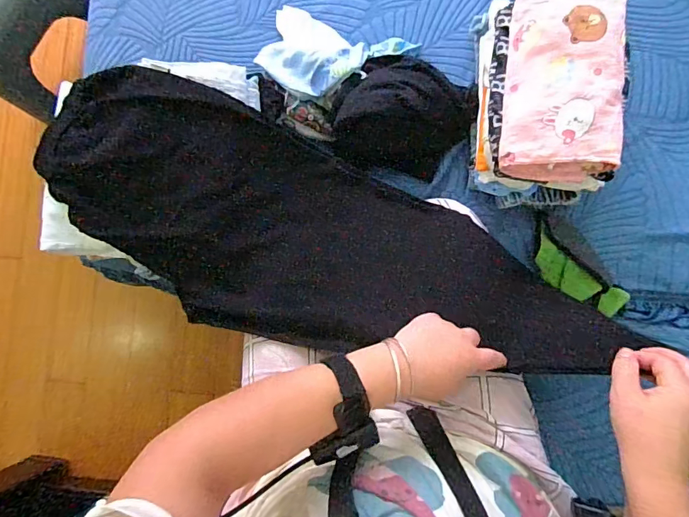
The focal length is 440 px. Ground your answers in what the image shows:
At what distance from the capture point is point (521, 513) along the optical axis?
0.46 metres

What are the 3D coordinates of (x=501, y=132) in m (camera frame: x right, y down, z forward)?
(0.195, -0.156, 0.543)

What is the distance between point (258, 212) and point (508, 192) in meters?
0.36

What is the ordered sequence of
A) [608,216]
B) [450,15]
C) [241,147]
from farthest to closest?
[450,15] → [608,216] → [241,147]

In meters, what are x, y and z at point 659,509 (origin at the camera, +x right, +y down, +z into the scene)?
(0.269, 0.213, 0.378)

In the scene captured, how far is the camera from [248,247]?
1.980 ft

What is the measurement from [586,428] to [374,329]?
29.6cm

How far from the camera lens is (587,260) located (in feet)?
2.15

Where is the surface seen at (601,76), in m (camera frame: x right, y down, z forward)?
(0.300, -0.213, 0.512)

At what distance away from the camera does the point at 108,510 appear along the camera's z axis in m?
0.29

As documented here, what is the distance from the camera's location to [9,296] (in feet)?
4.07

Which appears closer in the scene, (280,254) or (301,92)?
(280,254)

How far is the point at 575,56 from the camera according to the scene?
1.716 ft

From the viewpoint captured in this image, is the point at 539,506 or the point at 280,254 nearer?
the point at 539,506

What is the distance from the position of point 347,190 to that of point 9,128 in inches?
51.29

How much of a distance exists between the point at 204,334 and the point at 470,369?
3.654 ft

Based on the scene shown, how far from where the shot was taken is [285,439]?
36.1cm

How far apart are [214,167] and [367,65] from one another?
0.28m

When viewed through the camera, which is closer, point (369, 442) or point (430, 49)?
point (369, 442)

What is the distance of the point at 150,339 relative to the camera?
52.22 inches

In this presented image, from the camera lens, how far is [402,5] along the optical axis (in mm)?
746

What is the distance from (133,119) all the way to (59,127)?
0.449 ft

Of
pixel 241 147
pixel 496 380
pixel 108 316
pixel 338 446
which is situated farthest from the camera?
pixel 108 316
